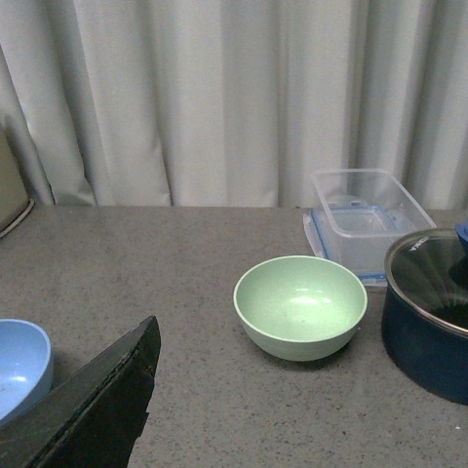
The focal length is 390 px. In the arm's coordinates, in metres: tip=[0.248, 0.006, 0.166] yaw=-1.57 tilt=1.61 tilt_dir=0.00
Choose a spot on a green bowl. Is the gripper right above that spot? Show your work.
Green bowl: at (301, 306)
Spot straight below the gripper: below the picture
Offset right in the picture ≈ 0.010 m
Offset up in the picture ≈ 0.288 m
Picture right, in the arm's axes = (cos(yaw), sin(yaw)) = (cos(-1.57), sin(-1.57)) = (0.001, -1.000)
Picture up, in the arm's axes = (-sin(yaw), cos(yaw)) = (1.000, 0.001)
Move = offset right × picture right + offset up × picture up = 0.010 × (0.001, -1.000) + 0.288 × (1.000, 0.001) = (0.288, -0.010) m
Target = tip + move = (0.248, 0.006) + (0.288, -0.010) = (0.536, -0.004) m
Length of the move = √(0.288² + (-0.010)²) = 0.288 m
Lined up (within 0.02 m)? 0.288 ≥ 0.02, so no
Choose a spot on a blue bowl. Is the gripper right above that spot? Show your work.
Blue bowl: at (11, 361)
Spot straight below the gripper: below the picture
Offset right in the picture ≈ -0.280 m
Offset up in the picture ≈ 0.200 m
Picture right, in the arm's axes = (cos(yaw), sin(yaw)) = (cos(-1.57), sin(-1.57)) = (0.001, -1.000)
Picture up, in the arm's axes = (-sin(yaw), cos(yaw)) = (1.000, 0.001)
Move = offset right × picture right + offset up × picture up = -0.280 × (0.001, -1.000) + 0.200 × (1.000, 0.001) = (0.200, 0.280) m
Target = tip + move = (0.248, 0.006) + (0.200, 0.280) = (0.448, 0.286) m
Length of the move = √(0.200² + 0.280²) = 0.344 m
Lined up (within 0.02 m)? 0.344 ≥ 0.02, so no
